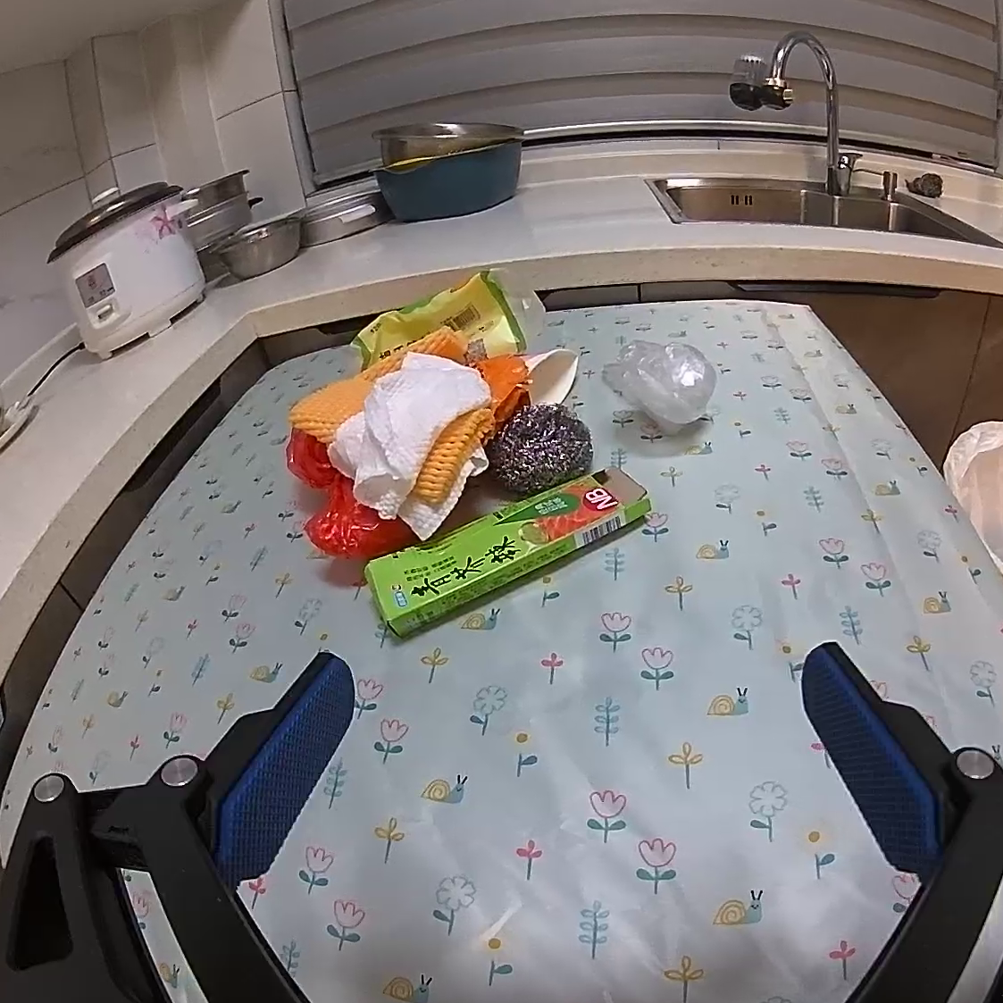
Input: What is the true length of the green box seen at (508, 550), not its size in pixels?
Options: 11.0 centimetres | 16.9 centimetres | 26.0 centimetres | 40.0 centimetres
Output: 16.9 centimetres
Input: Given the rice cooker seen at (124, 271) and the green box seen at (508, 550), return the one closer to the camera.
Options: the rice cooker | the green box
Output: the green box
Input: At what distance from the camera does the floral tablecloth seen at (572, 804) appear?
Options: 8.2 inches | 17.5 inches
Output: 8.2 inches
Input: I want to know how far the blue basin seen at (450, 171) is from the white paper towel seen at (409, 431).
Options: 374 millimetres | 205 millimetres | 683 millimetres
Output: 683 millimetres
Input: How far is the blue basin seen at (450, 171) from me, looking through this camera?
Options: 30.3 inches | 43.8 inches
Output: 30.3 inches
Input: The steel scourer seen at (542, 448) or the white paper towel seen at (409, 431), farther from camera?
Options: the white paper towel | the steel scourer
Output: the steel scourer
